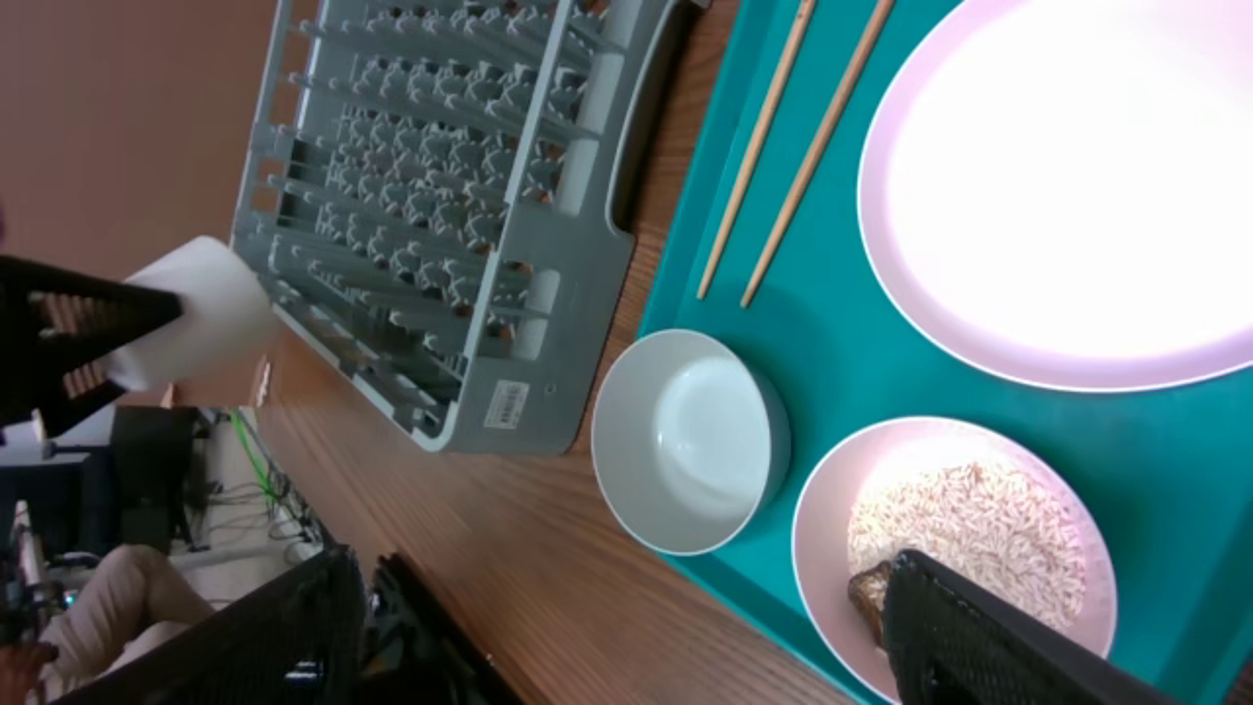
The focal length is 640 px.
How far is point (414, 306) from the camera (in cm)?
52.5
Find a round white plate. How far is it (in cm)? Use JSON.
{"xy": [1054, 187], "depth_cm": 26.9}
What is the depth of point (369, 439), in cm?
66.4
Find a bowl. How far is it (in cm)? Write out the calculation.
Location: (690, 418)
Edge pixels: (609, 375), (756, 510)
Size in pixels = √((756 - 609)² + (510 - 375)²) = 200 px
Physical size ≈ 11.3 cm
Depth = focal length · physical size / size in pixels = 640 · 11.3 / 200 = 36.2 cm
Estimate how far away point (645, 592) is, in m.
0.409
